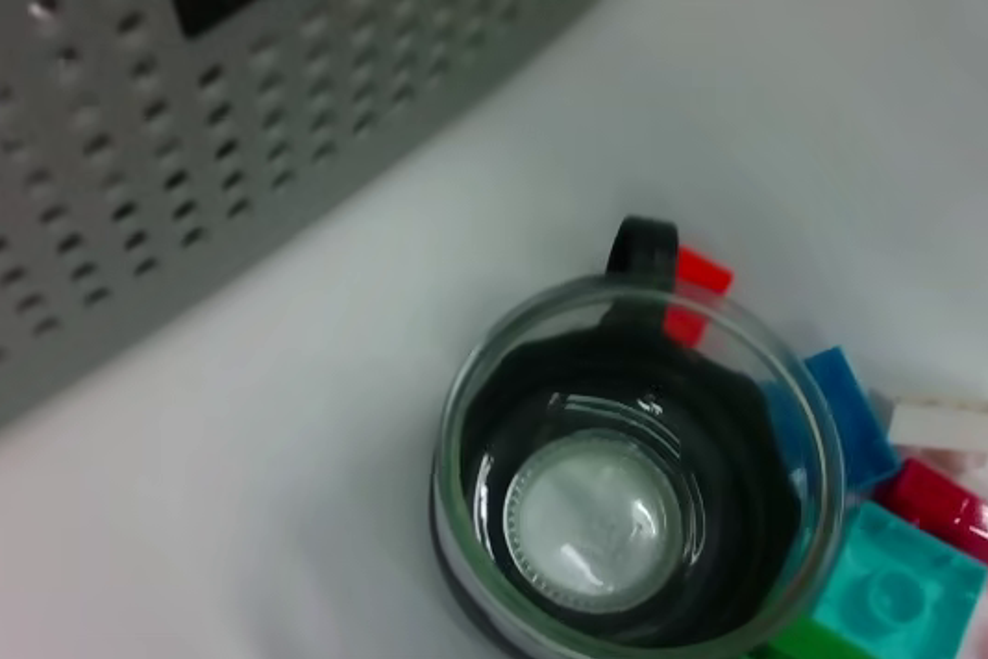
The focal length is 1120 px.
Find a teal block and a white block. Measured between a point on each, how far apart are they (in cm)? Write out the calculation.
Teal block: at (900, 596), depth ≈ 24.5 cm
White block: at (920, 421), depth ≈ 25.2 cm
Difference across the image ≈ 3.9 cm
Depth difference = 25.2 - 24.5 = 0.7 cm
Total distance = sqrt(difference across the image^2 + depth difference^2) = sqrt(3.9^2 + 0.7^2) = 4.0 cm
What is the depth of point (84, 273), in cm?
19.5
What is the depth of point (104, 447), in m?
0.230
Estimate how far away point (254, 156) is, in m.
0.200
